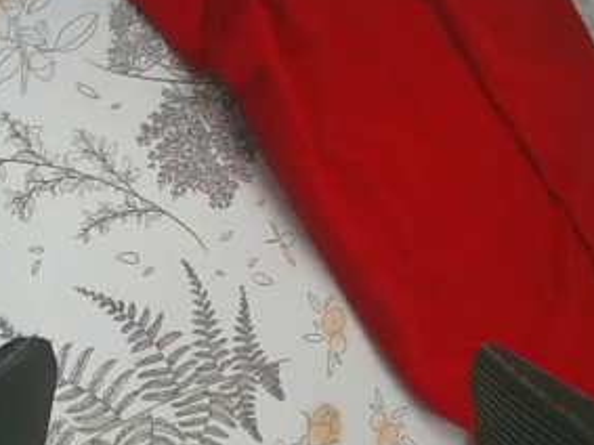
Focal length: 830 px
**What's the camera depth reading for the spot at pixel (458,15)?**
Looks like 0.41 m.

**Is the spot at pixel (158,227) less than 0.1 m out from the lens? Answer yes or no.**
no

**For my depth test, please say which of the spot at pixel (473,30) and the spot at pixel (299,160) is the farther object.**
The spot at pixel (473,30) is further.

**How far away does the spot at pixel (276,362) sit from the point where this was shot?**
Looks like 0.33 m.

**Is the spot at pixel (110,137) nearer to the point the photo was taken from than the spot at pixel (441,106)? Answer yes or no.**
yes

